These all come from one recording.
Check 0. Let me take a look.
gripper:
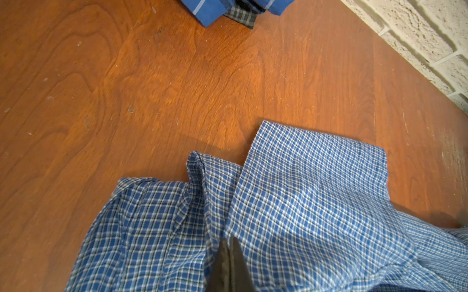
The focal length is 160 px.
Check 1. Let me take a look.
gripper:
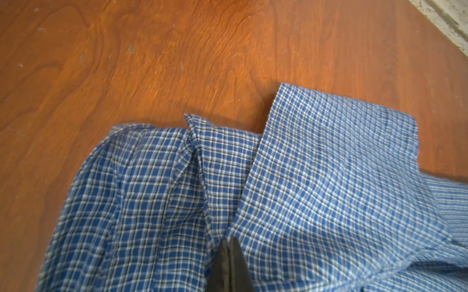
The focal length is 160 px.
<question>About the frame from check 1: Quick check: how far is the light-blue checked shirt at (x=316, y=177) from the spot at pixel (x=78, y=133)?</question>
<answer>0.189 m.</answer>
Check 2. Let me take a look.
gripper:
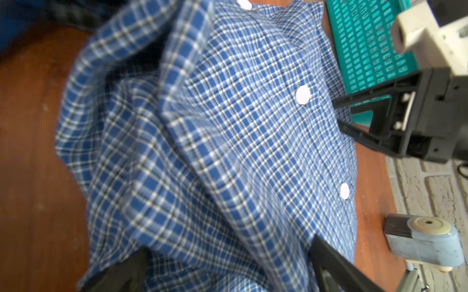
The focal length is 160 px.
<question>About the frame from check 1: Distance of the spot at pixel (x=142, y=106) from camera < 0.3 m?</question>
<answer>Yes.</answer>
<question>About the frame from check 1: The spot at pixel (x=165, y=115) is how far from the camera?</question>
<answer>0.139 m.</answer>
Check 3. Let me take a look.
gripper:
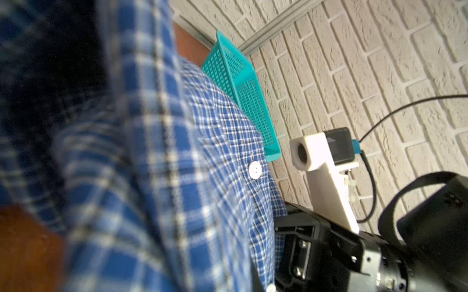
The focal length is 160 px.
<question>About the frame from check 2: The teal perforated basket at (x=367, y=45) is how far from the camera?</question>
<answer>0.279 m.</answer>
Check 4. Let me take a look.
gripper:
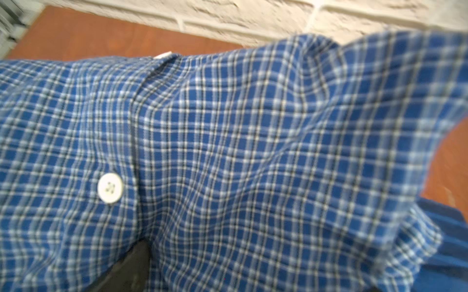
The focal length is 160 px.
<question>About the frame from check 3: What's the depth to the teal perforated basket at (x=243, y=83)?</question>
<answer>0.642 m.</answer>
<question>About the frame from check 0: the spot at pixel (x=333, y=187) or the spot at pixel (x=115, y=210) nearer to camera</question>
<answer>The spot at pixel (x=115, y=210).</answer>
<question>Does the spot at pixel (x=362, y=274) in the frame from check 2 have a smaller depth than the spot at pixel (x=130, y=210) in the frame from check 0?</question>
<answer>Yes.</answer>
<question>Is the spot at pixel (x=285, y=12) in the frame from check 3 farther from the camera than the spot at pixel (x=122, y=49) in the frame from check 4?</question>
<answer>Yes.</answer>
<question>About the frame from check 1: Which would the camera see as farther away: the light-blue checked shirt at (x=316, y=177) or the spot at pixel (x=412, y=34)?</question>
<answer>The spot at pixel (x=412, y=34).</answer>
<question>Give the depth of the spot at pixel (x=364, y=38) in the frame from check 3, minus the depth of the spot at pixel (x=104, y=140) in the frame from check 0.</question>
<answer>0.375 m.</answer>
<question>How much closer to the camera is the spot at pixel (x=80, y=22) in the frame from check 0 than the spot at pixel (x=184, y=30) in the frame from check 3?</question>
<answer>0.346 m.</answer>
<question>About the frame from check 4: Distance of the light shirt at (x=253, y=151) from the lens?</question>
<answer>0.075 m.</answer>
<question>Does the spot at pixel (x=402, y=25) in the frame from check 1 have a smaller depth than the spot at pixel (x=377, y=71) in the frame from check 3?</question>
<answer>Yes.</answer>
